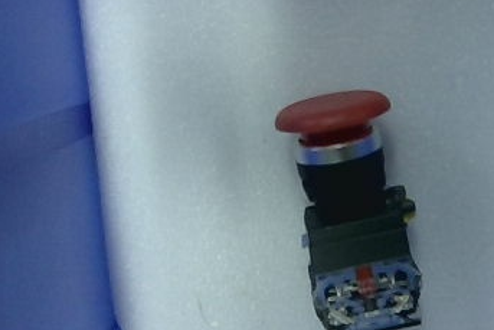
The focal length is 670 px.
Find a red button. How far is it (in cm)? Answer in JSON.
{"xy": [327, 118], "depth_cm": 21.0}
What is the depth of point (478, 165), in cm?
24.3
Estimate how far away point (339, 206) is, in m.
0.221
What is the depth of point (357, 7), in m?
0.236
